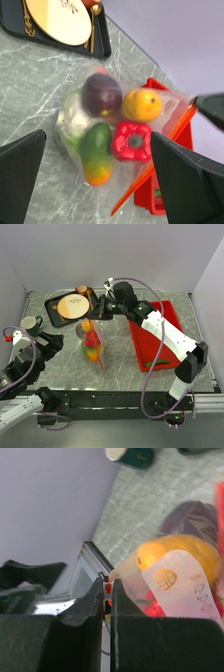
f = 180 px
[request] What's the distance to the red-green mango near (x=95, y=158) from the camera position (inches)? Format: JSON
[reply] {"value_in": 12.4}
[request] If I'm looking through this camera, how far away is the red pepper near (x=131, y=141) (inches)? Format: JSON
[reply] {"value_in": 11.7}
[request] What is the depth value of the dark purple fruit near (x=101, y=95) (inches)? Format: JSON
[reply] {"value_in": 12.5}
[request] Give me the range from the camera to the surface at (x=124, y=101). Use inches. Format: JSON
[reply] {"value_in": 12.3}
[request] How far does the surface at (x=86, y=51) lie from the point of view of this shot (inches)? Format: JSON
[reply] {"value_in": 22.4}
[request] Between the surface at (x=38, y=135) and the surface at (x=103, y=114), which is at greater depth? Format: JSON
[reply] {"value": "surface at (x=103, y=114)"}
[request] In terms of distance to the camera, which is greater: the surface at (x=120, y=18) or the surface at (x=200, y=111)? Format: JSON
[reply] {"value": "surface at (x=120, y=18)"}
